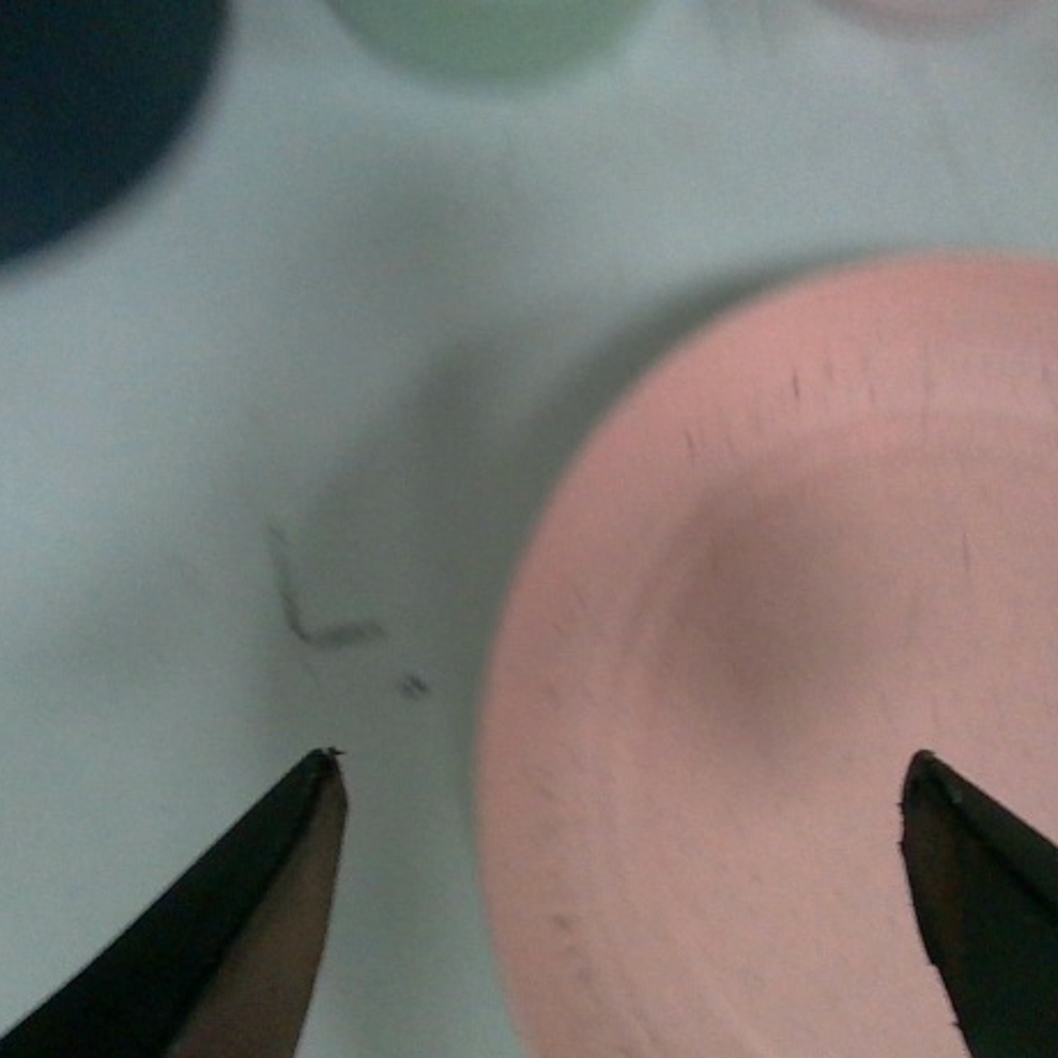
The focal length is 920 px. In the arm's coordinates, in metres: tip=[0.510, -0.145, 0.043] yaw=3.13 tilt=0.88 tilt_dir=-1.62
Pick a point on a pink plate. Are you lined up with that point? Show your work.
Pink plate: at (888, 693)
Spot straight below the gripper: (529, 827)
Error right in the image ≈ 0.086 m
Error up in the image ≈ 0.033 m
Image right, in the arm's axes = (cos(yaw), sin(yaw)) = (cos(3.13), sin(3.13)) = (-1.000, 0.012)
Image up, in the arm's axes = (-sin(yaw), cos(yaw)) = (-0.012, -1.000)
Move = error right × image right + error up × image up = 0.086 × (-1.000, 0.012) + 0.033 × (-0.012, -1.000) = (-0.086, -0.032) m
Target = tip + move = (0.510, -0.145) + (-0.086, -0.032) = (0.424, -0.177) m
Distance to move = √((-0.086)² + (-0.032)²) = 0.092 m
Lined up (within 0.02 m)? 0.092 ≥ 0.02, so no
